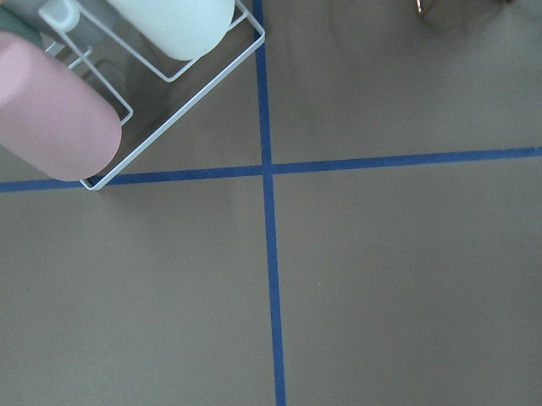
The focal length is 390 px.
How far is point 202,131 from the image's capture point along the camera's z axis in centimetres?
38.7

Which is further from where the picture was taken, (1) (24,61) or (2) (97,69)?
(2) (97,69)

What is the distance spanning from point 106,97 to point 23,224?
0.490ft

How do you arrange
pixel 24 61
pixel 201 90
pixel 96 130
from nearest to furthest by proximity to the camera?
pixel 24 61, pixel 96 130, pixel 201 90

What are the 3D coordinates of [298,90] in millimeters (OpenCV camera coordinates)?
(27, -113, 387)

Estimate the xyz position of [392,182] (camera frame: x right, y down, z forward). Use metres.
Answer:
(0.119, -0.023, 0.388)

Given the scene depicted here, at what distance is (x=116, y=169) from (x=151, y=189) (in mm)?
38

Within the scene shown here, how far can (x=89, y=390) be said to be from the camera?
387mm

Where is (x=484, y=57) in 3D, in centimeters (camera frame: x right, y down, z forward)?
(21.1, -14.7, 38.7)

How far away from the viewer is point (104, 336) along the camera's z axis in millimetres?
387

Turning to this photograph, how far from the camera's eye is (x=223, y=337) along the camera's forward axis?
1.269 ft

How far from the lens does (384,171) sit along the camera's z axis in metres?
0.388

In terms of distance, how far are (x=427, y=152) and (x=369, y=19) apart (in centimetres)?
14.3

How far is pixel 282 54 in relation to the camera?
1.271ft

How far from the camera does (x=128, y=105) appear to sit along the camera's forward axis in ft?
1.258

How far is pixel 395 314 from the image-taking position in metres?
0.387

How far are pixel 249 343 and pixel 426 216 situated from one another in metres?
0.215

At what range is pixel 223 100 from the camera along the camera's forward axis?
38.7 centimetres

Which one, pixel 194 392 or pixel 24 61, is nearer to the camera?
pixel 24 61

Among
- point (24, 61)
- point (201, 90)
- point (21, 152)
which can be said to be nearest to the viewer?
point (24, 61)

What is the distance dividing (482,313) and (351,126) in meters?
0.225

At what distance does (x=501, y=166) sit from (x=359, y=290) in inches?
7.34
